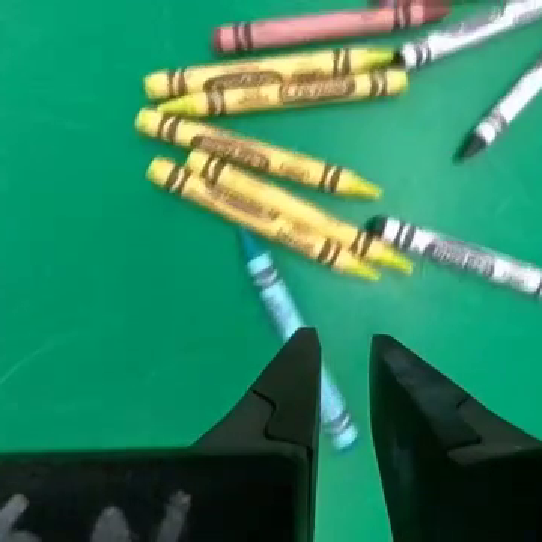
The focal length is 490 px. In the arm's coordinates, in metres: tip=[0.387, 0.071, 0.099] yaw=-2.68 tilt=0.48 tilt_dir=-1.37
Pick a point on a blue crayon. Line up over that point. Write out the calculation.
Blue crayon: pixel (277, 300)
Where the gripper would land: (303, 342)
Offset right in the image ≈ -0.010 m
Offset up in the image ≈ 0.015 m
Image right, in the arm's axes = (cos(yaw), sin(yaw)) = (cos(-2.68), sin(-2.68)) = (-0.895, -0.445)
Image up, in the arm's axes = (-sin(yaw), cos(yaw)) = (0.445, -0.895)
Move = offset right · image right + offset up · image up = -0.010 · (-0.895, -0.445) + 0.015 · (0.445, -0.895) = (0.016, -0.009) m
Goal = tip + move = (0.387, 0.071) + (0.016, -0.009) = (0.403, 0.062) m
Distance to move = √(0.016² + (-0.009)²) = 0.018 m
Already lined up (within 0.02 m)? 0.018 < 0.02, so yes
